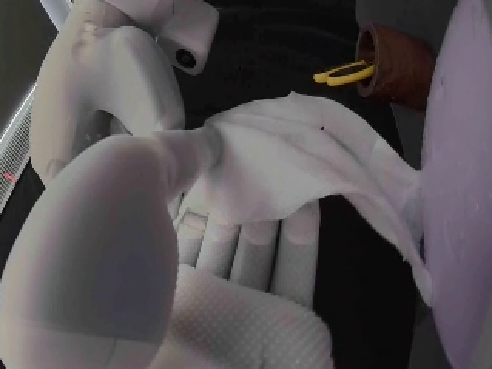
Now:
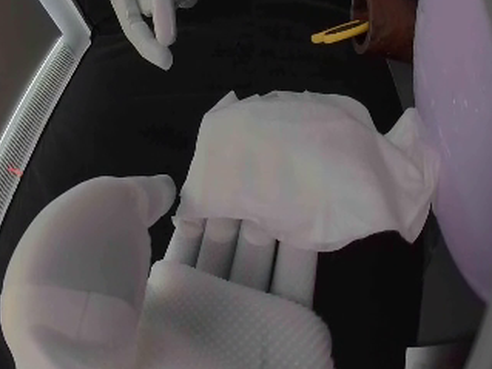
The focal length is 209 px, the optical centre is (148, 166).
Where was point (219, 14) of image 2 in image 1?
[222, 38]
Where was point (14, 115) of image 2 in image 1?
[12, 122]
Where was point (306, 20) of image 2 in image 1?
[308, 50]
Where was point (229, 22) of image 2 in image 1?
[231, 47]
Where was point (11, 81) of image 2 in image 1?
[11, 87]
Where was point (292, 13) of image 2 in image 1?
[294, 41]
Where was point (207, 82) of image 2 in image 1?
[206, 107]
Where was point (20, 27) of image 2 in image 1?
[24, 34]
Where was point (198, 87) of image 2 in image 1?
[197, 111]
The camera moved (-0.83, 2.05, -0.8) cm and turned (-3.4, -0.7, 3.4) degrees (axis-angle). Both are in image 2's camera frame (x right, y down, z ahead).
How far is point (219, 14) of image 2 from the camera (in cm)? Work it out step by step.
Same point in image 1: (222, 38)
Lens distortion: too large to triangulate
Estimated depth ≈ 88.6 cm
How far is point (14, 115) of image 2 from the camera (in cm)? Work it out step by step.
Same point in image 1: (12, 122)
Lens distortion: too large to triangulate
Estimated depth ≈ 115.2 cm
